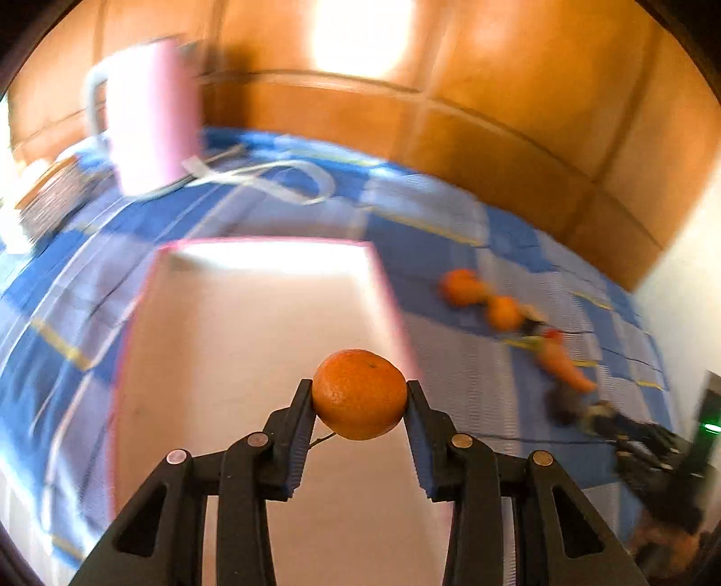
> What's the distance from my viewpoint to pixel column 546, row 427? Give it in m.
0.196 m.
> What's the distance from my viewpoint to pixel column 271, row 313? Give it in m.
0.206 m.
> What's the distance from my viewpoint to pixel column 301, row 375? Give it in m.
0.181 m.
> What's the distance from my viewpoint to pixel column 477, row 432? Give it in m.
0.183 m.
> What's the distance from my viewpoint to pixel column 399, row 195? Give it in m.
0.375 m.
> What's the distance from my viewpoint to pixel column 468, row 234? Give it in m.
0.356 m.
